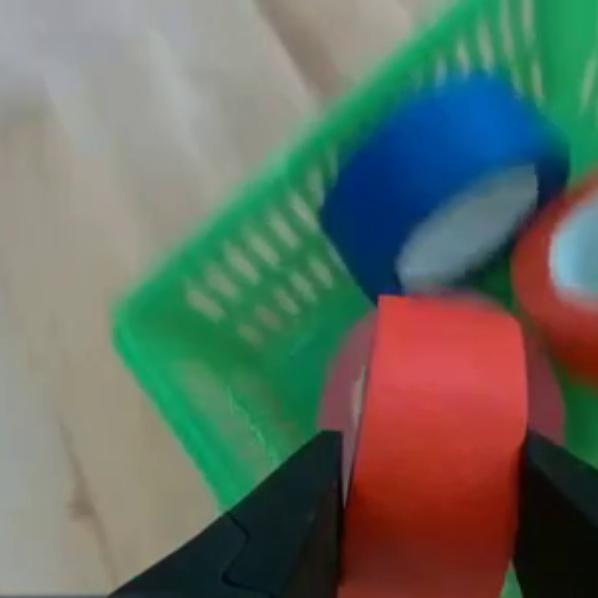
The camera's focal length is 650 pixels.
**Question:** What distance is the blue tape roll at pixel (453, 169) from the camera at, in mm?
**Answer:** Estimated at 147 mm.

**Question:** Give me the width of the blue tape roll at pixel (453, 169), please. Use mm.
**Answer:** Just about 59 mm.

